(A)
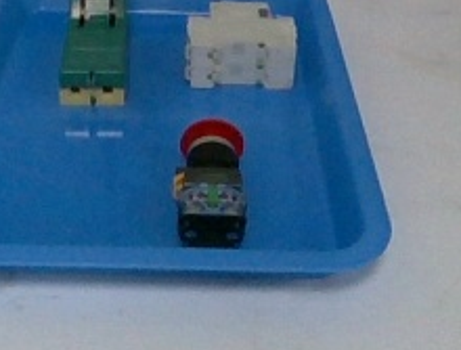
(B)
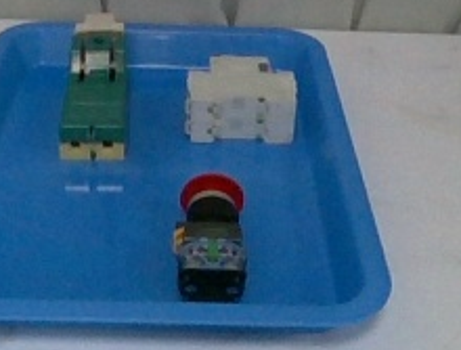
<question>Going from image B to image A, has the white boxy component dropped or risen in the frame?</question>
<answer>Risen.</answer>
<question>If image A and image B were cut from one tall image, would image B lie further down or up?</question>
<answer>Up.</answer>
